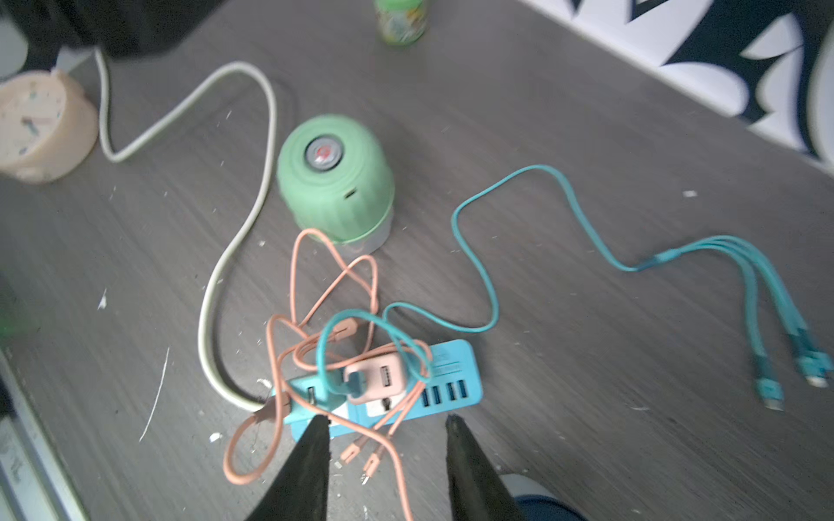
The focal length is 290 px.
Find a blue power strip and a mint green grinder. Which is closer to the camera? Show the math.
Blue power strip: at (453, 391), depth ≈ 23.7 cm
Mint green grinder: at (334, 170), depth ≈ 20.4 cm
Depths: 20.4 < 23.7
Answer: mint green grinder
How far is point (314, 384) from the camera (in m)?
0.200
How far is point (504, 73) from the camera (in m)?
0.359
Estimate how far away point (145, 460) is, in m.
0.267
